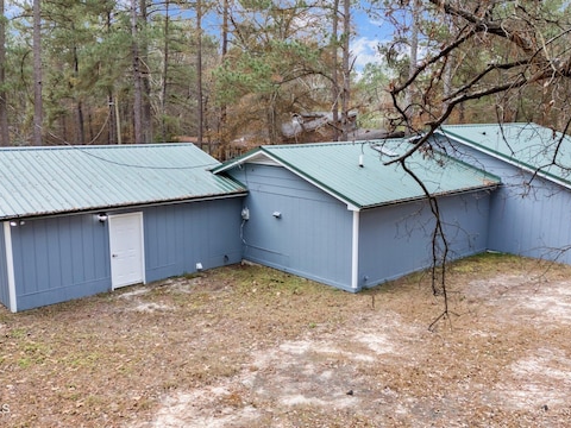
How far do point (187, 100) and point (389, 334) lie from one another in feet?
76.2

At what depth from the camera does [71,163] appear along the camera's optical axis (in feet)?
37.2

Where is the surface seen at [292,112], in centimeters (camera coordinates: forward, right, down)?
(2378, 31, -474)

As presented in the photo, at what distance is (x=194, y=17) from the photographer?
24669 millimetres

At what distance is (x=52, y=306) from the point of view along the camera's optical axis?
9.74 meters

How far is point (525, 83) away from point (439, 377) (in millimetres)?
4230

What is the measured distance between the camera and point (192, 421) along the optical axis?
5.75 m

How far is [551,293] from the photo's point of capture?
1048cm

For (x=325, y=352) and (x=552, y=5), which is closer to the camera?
(x=325, y=352)

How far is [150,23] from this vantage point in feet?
75.4

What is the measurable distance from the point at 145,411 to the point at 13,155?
294 inches

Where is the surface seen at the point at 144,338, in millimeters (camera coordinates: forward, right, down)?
(8256, -2261, 1997)

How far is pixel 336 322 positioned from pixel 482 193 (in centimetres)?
679

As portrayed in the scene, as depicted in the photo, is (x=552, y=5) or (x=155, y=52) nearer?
(x=552, y=5)

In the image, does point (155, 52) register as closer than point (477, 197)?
No

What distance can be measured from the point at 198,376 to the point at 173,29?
69.2ft

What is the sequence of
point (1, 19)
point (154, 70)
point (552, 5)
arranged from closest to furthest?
point (552, 5) → point (1, 19) → point (154, 70)

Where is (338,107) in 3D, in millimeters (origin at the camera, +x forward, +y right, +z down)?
(22120, 2304, -4624)

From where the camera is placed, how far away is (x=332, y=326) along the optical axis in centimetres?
872

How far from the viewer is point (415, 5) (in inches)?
186

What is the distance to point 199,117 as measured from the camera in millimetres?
23815

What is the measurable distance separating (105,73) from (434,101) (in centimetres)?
2136

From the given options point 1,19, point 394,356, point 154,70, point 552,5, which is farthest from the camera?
point 154,70
